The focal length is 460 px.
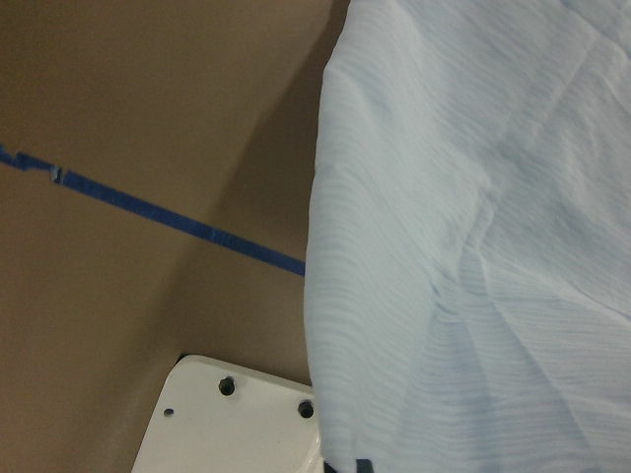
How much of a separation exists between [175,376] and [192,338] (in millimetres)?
28

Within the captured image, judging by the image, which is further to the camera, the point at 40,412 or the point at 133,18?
the point at 40,412

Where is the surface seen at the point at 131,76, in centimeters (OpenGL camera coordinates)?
(-11.6, 10.2, -28.7)

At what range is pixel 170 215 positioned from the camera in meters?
0.304

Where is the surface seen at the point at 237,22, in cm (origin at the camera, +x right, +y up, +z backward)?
(-5.1, 14.0, -29.5)

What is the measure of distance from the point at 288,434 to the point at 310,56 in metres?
0.265

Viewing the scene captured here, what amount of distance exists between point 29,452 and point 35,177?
187 millimetres

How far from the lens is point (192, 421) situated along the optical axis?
319mm

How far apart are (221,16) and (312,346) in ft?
0.736

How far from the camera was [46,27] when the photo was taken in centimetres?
27.4

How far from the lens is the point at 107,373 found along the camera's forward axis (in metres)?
0.312

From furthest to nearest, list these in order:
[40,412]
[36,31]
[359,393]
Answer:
[40,412] → [36,31] → [359,393]

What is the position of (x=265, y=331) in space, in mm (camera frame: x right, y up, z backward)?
(-36, -66, -328)

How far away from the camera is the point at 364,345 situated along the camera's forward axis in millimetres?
197

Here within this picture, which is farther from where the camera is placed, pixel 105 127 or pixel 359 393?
pixel 105 127

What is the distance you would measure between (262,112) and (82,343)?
19.6 centimetres

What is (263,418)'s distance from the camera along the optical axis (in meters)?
0.326

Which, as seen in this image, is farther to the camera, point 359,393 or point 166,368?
point 166,368

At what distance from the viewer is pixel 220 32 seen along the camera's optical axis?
294 mm

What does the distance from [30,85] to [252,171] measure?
0.143 meters

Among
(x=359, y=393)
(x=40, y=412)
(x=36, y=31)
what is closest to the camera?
(x=359, y=393)

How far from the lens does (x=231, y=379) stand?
320mm

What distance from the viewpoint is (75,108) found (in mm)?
284
